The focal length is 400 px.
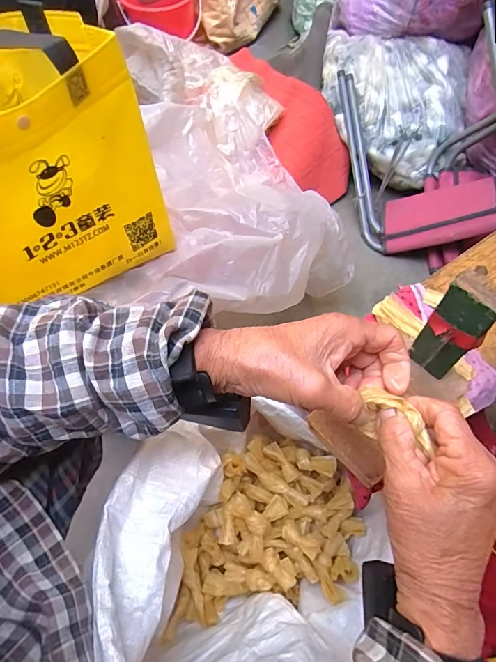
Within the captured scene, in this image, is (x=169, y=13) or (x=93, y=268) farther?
(x=169, y=13)

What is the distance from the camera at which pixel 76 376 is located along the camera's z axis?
0.243m

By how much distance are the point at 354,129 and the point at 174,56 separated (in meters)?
0.439

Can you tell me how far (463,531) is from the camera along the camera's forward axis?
216mm

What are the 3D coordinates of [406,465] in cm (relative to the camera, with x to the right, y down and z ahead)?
(9.5, 8.1, 23.7)

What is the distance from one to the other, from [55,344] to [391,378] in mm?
222

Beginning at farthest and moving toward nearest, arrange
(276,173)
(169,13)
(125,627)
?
1. (169,13)
2. (276,173)
3. (125,627)

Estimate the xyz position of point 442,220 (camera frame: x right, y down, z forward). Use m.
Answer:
(0.410, -0.232, 0.835)

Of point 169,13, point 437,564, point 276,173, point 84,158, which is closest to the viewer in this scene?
point 437,564

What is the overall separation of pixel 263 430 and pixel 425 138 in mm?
790

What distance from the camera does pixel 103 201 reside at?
44.3 cm

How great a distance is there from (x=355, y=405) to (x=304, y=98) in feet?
3.168

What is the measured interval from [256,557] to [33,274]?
0.386m

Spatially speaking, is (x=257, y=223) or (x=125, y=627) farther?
(x=257, y=223)

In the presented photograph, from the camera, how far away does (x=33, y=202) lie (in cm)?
37.7

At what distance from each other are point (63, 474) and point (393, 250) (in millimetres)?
800

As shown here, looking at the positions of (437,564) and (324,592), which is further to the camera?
(324,592)

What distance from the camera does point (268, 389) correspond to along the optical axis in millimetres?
244

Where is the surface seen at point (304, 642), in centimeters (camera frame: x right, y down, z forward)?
(4.4, 24.3, 31.0)

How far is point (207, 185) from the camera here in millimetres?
668

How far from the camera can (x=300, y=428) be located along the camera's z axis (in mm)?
418

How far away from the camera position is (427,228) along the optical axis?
2.791ft

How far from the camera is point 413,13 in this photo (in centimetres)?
93.1
